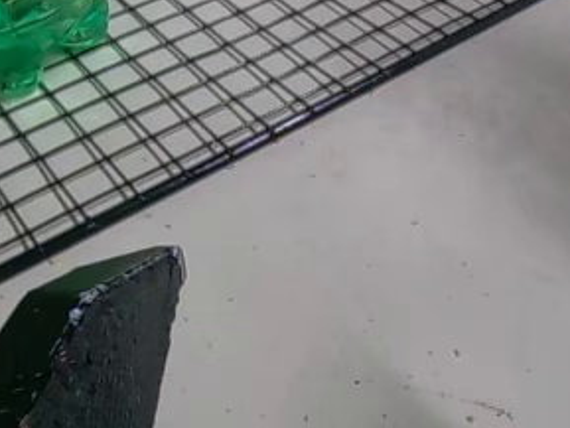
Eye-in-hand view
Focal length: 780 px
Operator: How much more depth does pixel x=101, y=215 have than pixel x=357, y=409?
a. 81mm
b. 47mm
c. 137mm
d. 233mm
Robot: b. 47mm
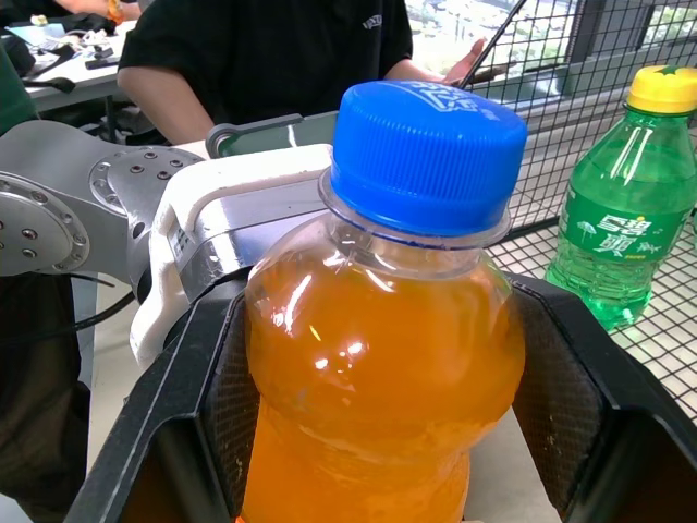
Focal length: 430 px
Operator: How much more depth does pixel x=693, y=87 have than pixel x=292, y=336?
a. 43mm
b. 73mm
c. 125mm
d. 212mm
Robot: c. 125mm
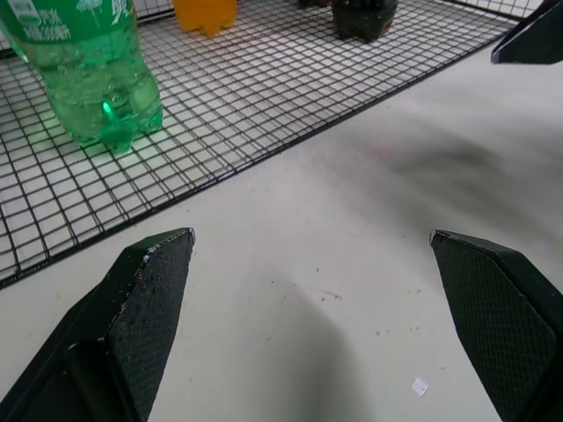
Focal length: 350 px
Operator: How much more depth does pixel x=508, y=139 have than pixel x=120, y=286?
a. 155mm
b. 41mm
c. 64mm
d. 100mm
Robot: a. 155mm
